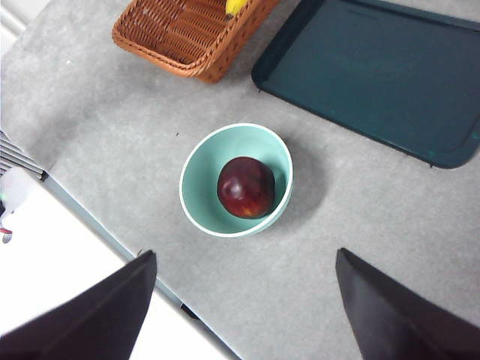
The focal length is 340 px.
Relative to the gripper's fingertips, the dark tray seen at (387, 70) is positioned 15.6 cm right, 4.8 cm up and 28.9 cm forward.
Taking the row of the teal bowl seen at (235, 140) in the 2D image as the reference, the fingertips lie below it.
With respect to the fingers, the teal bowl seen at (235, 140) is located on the left.
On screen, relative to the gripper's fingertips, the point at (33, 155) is higher.
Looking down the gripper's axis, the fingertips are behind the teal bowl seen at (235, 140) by 25.6 cm.
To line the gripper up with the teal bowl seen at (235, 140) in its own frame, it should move 1.1 cm left and 2.2 cm down.
